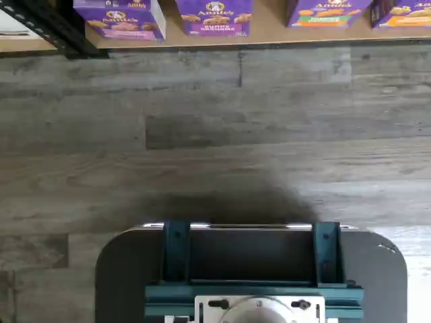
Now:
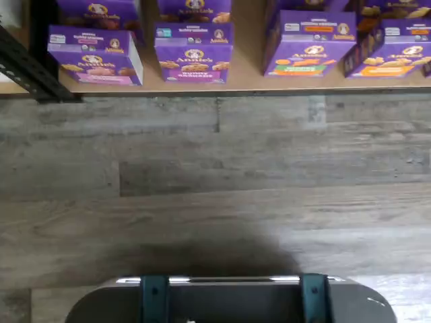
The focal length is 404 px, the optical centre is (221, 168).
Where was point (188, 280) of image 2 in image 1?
[209, 226]
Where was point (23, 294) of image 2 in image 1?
[60, 238]
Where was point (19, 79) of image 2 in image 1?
[47, 36]
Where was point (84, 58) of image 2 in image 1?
[108, 14]
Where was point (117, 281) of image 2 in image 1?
[143, 225]
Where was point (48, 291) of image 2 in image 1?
[84, 235]
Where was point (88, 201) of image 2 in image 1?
[117, 154]
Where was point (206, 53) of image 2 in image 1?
[227, 5]
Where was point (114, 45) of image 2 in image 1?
[137, 0]
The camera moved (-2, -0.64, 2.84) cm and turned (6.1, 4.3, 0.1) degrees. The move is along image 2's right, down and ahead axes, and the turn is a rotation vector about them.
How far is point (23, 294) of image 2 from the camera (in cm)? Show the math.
In image 1: (60, 238)
Lens distortion: small
With the camera's turn undone = (60, 238) rotated by (-6.1, -4.3, -0.1) degrees = (19, 287)
Disparity in y = 287 - 294 = -7 px, too small to triangulate
Depth by eye: about 91.4 cm
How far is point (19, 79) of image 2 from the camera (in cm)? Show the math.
In image 1: (47, 36)
Lens distortion: small
With the camera's turn undone = (47, 36) rotated by (-6.1, -4.3, -0.1) degrees = (15, 79)
Disparity in x = 15 - 19 = -4 px, too small to triangulate
Depth by eye: about 80.6 cm
